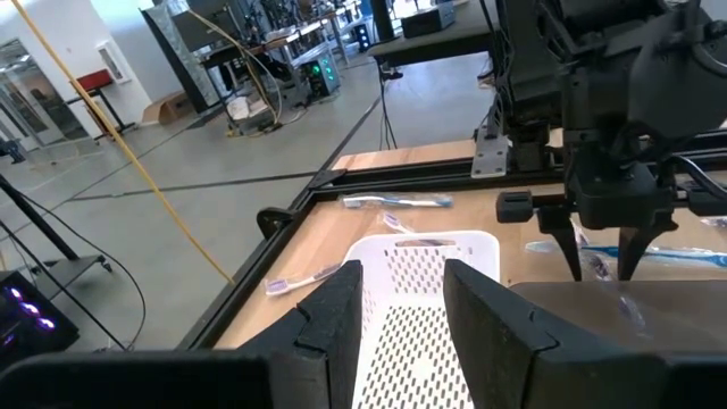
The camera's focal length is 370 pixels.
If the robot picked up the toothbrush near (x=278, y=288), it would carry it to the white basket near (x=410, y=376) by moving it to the right in the frame.
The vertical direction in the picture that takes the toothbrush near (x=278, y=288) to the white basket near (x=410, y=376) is down.
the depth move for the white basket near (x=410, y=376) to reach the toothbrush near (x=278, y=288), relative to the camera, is farther
